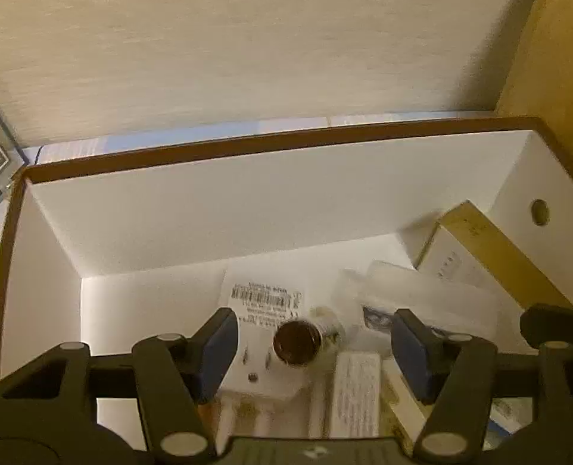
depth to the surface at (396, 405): 23.8 cm.
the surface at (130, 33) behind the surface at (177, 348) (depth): 22.3 cm.
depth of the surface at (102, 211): 25.4 cm.
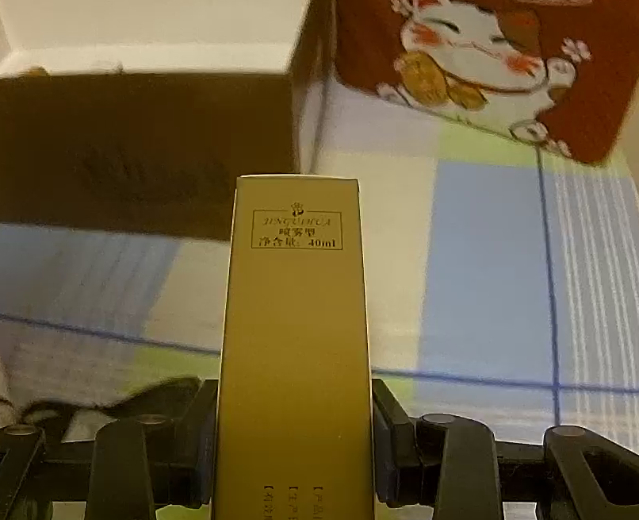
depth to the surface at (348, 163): 40.3 cm.
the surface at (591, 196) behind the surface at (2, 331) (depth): 6.9 cm.
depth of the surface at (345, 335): 12.9 cm.
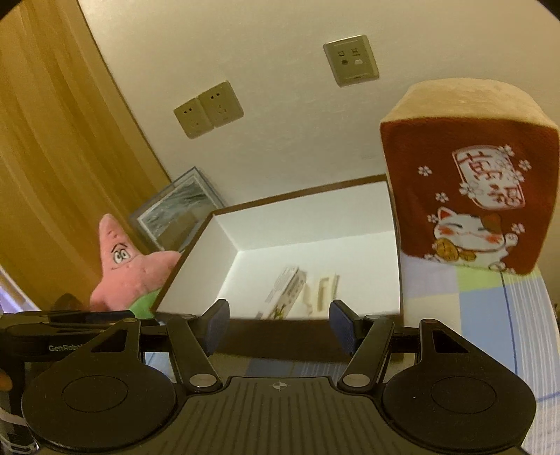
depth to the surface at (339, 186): 40.7 cm.
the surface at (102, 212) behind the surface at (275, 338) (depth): 21.3 cm.
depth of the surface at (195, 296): 44.4 cm.
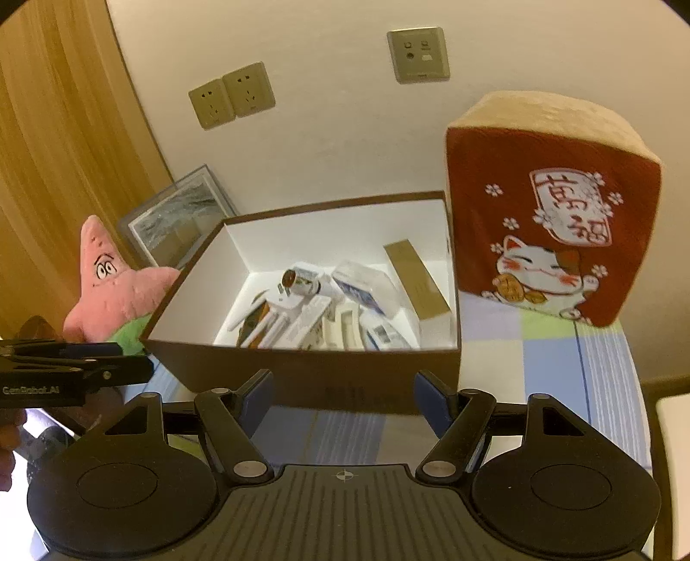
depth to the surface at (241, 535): 3.9 cm.
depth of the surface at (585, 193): 23.2 cm.
